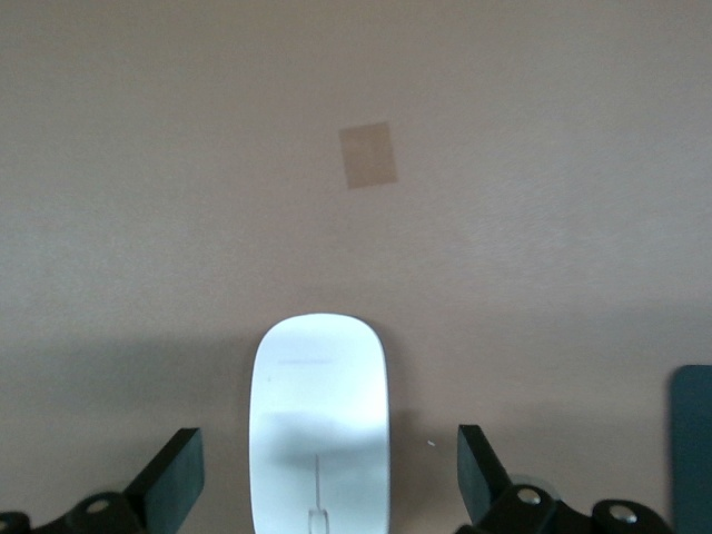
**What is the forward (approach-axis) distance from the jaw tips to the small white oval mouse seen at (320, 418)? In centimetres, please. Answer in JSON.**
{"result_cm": 1.4}

